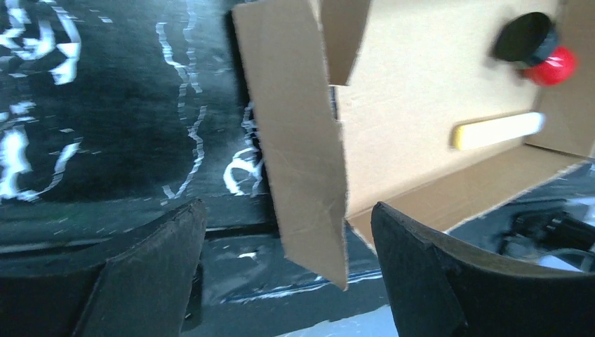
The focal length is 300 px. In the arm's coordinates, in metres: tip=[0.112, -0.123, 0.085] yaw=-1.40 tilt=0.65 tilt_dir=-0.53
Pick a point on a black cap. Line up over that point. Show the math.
Black cap: pixel (527, 41)
Where the gripper would land: (240, 158)
Error right in the image: about 0.247 m
Error up in the image: about 0.077 m
Image right, in the arm's axes = (cos(yaw), sin(yaw)) = (cos(-1.40), sin(-1.40)) = (0.170, -0.985)
Image up, in the arm's axes = (-sin(yaw), cos(yaw)) = (0.985, 0.170)
Move = error right * image right + error up * image up = 0.247 * (0.170, -0.985) + 0.077 * (0.985, 0.170) = (0.118, -0.230) m
Target = tip + move = (0.112, -0.123) + (0.118, -0.230) = (0.230, -0.353) m
Distance to move = sqrt(0.118^2 + (-0.230)^2) = 0.259 m
Already lined up (within 0.02 m)? 0.259 >= 0.02, so no
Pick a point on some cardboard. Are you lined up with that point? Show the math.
Cardboard: pixel (428, 82)
Where the gripper would land: (240, 158)
Error right in the image: about 0.164 m
Error up in the image: about 0.045 m
Image right, in the arm's axes = (cos(yaw), sin(yaw)) = (cos(-1.40), sin(-1.40)) = (0.170, -0.985)
Image up, in the arm's axes = (-sin(yaw), cos(yaw)) = (0.985, 0.170)
Move = error right * image right + error up * image up = 0.164 * (0.170, -0.985) + 0.045 * (0.985, 0.170) = (0.072, -0.154) m
Target = tip + move = (0.112, -0.123) + (0.072, -0.154) = (0.184, -0.277) m
Distance to move = sqrt(0.072^2 + (-0.154)^2) = 0.170 m
Lined up (within 0.02 m)? 0.170 >= 0.02, so no
